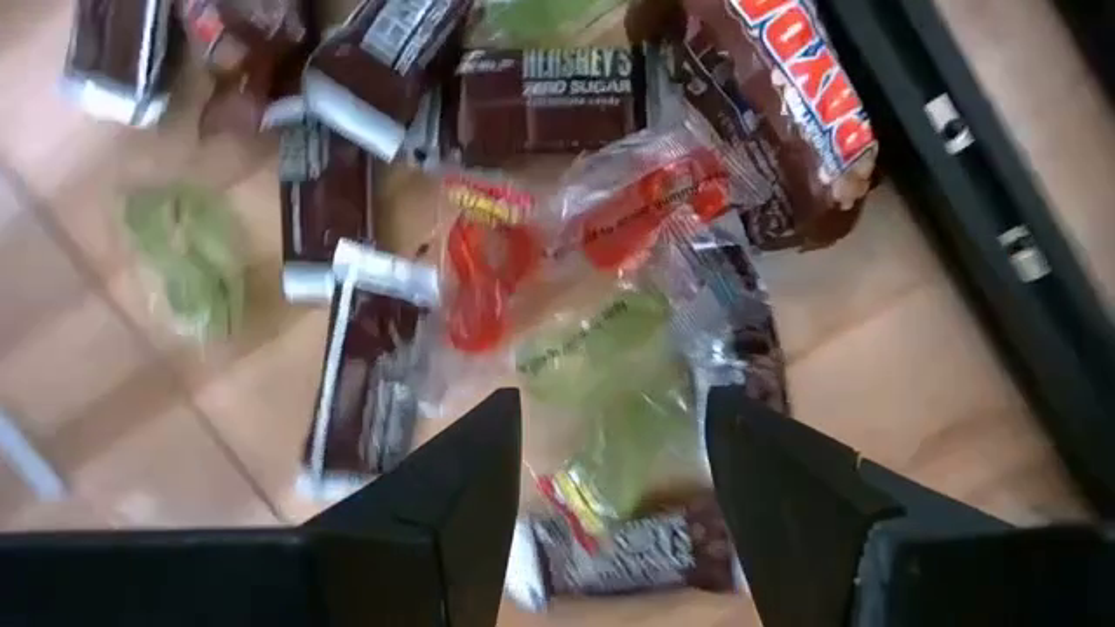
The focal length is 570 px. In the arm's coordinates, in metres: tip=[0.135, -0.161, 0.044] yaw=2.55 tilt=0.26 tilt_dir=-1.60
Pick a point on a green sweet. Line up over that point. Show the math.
Green sweet: at (601, 350)
Spot straight below the gripper: (632, 351)
Error right in the image ≈ -0.009 m
Error up in the image ≈ 0.000 m
Image right, in the arm's axes = (cos(yaw), sin(yaw)) = (cos(2.55), sin(2.55)) = (-0.830, 0.558)
Image up, in the arm's axes = (-sin(yaw), cos(yaw)) = (-0.558, -0.830)
Move = error right · image right + error up · image up = -0.009 · (-0.830, 0.558) + 0.000 · (-0.558, -0.830) = (0.007, -0.005) m
Target = tip + move = (0.135, -0.161) + (0.007, -0.005) = (0.142, -0.166) m
Distance to move = √(0.007² + (-0.005)²) = 0.009 m
Lined up before the move (within 0.02 m)? 0.009 < 0.02, so yes
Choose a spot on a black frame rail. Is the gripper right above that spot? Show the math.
Black frame rail: at (976, 194)
Spot straight below the gripper: (632, 351)
Error right in the image ≈ 0.084 m
Error up in the image ≈ 0.044 m
Image right, in the arm's axes = (cos(yaw), sin(yaw)) = (cos(2.55), sin(2.55)) = (-0.830, 0.558)
Image up, in the arm's axes = (-sin(yaw), cos(yaw)) = (-0.558, -0.830)
Move = error right · image right + error up · image up = 0.084 · (-0.830, 0.558) + 0.044 · (-0.558, -0.830) = (-0.094, 0.010) m
Target = tip + move = (0.135, -0.161) + (-0.094, 0.010) = (0.041, -0.151) m
Distance to move = √((-0.094)² + 0.010²) = 0.095 m
Lined up (within 0.02 m)? 0.095 ≥ 0.02, so no
